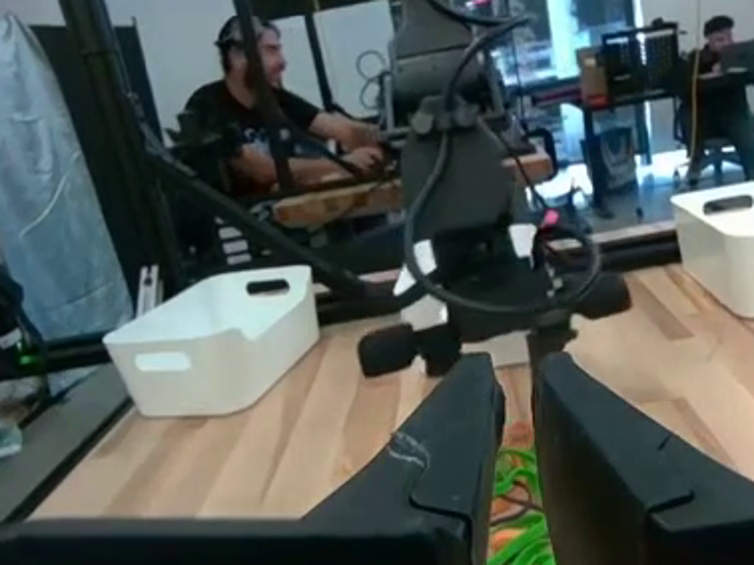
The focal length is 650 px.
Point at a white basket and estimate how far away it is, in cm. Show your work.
Location: (210, 348)
Endpoints: (130, 391), (312, 300)
Apparent span = √((312 - 130)² + (391 - 300)²) = 203 px
Physical span ≈ 19.3 cm
Distance = focal length × physical span / apparent span = 650 × 19.3 / 203 = 61.8 cm
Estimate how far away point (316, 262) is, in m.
0.771
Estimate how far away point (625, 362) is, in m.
0.547
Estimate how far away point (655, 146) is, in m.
3.808
